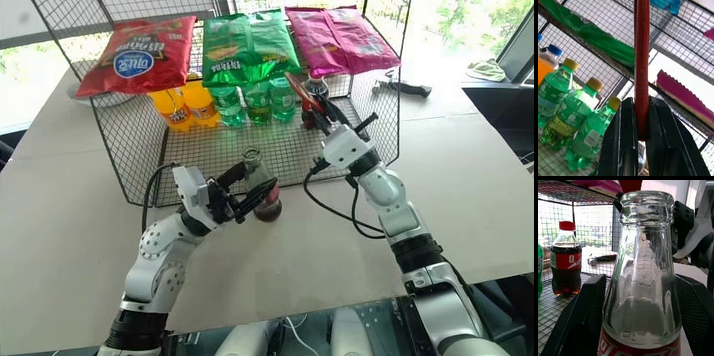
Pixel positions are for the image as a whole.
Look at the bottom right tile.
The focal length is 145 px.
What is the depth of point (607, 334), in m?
0.075
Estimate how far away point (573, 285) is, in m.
0.320
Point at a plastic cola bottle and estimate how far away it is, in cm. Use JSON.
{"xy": [566, 268], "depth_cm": 29.6}
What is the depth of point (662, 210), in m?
0.077
